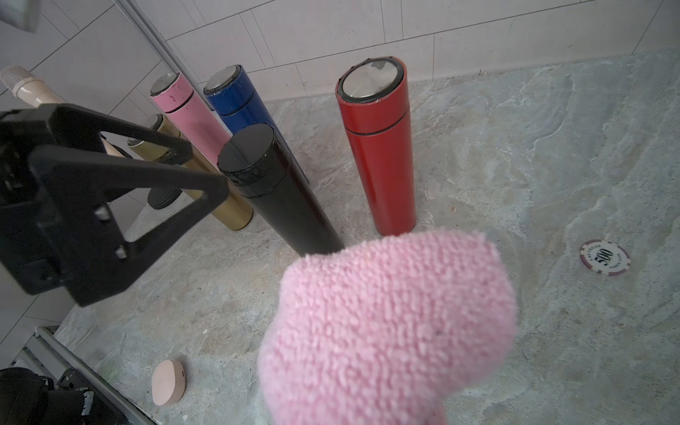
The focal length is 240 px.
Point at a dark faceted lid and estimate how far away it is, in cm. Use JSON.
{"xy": [253, 160], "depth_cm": 20.9}
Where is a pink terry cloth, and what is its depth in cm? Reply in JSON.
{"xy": [393, 326], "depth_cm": 5.2}
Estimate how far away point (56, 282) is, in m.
0.108
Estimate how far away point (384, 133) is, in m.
0.218
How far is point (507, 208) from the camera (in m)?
0.338
